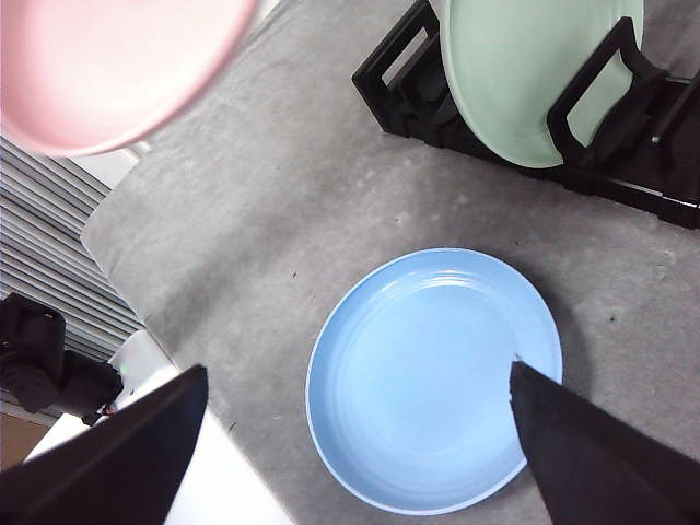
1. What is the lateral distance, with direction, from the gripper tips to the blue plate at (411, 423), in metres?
right: 0.038 metres
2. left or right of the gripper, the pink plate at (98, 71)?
left
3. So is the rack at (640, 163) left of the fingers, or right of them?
right
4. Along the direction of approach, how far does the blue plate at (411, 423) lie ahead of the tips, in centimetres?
18.8 centimetres
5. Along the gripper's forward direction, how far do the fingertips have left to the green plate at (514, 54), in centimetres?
30.0 centimetres
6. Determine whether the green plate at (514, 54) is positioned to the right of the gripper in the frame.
yep
